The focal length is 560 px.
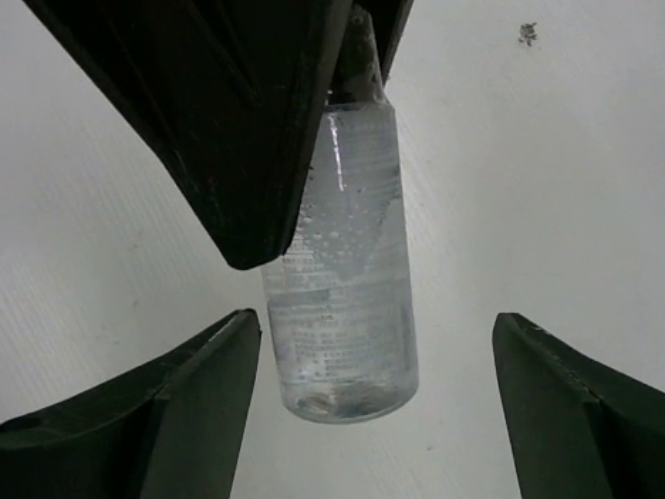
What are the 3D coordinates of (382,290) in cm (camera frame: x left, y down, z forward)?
(-1.1, 0.9, 12.4)

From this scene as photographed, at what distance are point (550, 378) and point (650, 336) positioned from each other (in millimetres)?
315

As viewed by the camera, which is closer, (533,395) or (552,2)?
(533,395)

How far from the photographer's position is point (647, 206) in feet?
1.25

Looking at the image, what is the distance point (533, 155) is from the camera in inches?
15.04

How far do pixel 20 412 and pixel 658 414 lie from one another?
0.34m

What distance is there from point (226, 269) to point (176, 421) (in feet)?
0.85

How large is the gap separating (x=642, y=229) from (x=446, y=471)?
0.21 m

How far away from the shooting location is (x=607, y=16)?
41.3 centimetres

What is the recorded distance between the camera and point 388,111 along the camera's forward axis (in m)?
0.13

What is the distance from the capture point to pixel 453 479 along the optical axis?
332 mm

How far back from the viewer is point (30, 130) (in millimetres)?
360

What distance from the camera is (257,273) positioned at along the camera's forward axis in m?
0.35

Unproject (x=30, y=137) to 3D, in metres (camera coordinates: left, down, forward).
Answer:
(0.187, -0.070, 0.359)

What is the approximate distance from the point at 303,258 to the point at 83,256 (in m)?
0.27

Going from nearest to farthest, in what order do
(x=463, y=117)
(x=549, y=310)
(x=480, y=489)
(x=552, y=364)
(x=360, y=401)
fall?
(x=552, y=364) < (x=360, y=401) < (x=480, y=489) < (x=549, y=310) < (x=463, y=117)

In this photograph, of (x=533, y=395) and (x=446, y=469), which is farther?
(x=446, y=469)

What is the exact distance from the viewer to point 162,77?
105 mm

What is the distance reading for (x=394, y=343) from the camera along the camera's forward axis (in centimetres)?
12.8

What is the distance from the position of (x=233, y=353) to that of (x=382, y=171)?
0.05 m

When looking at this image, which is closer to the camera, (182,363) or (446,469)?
(182,363)

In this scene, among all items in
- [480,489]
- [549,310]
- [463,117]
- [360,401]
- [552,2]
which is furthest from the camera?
[552,2]

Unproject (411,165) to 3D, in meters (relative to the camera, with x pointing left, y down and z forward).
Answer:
(-0.053, -0.056, 0.374)
